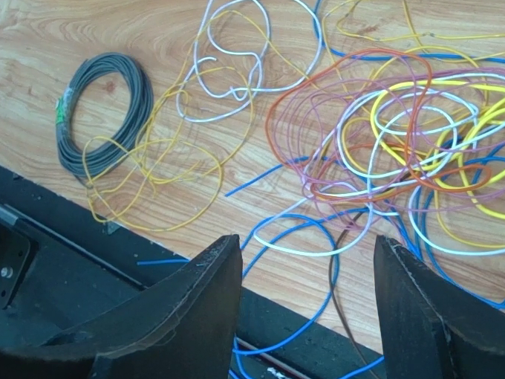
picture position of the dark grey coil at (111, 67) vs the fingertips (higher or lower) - higher
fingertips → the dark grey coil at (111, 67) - 15.4 inches
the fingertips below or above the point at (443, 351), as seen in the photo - above
